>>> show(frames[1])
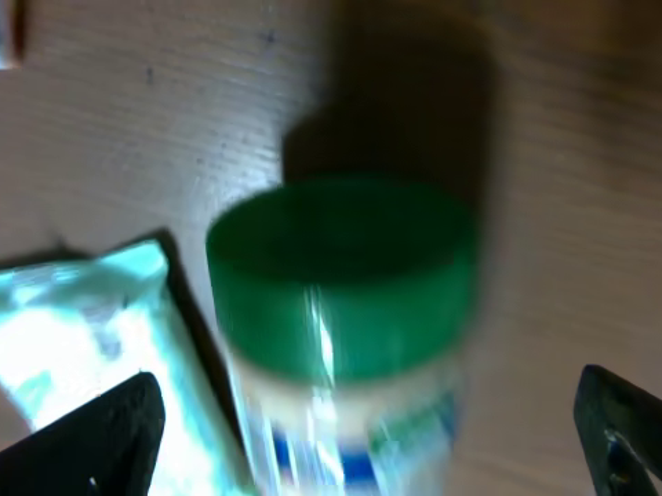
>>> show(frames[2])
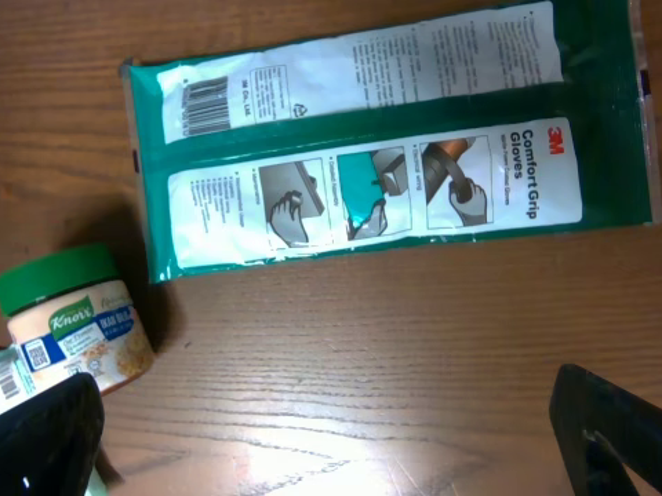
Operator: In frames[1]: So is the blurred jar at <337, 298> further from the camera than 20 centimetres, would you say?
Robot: nope
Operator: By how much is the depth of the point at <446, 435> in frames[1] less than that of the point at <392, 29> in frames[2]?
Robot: 15.0 centimetres
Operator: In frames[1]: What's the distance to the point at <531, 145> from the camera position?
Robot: approx. 12.8 centimetres
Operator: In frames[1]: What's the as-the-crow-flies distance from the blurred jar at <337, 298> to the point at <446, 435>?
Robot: approx. 5.7 centimetres
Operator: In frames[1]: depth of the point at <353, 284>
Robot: approx. 8.9 centimetres
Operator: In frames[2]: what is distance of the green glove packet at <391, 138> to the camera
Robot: approx. 26.0 centimetres
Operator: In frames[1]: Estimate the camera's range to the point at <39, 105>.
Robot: approx. 14.4 centimetres
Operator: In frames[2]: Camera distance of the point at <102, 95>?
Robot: approx. 29.7 centimetres
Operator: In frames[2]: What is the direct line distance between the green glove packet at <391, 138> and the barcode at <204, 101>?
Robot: approx. 11.7 centimetres
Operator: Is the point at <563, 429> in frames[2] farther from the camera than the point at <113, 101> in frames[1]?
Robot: nope
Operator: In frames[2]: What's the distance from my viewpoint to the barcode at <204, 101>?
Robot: approx. 27.4 centimetres
